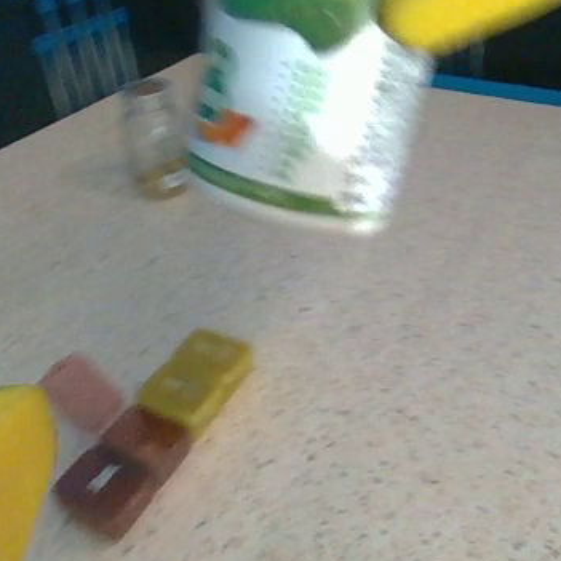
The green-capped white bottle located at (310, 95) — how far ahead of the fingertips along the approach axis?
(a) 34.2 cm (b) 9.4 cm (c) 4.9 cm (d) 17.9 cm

(c) 4.9 cm

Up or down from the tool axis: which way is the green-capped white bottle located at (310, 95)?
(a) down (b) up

(b) up

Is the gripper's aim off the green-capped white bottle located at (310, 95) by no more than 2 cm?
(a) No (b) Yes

(a) No

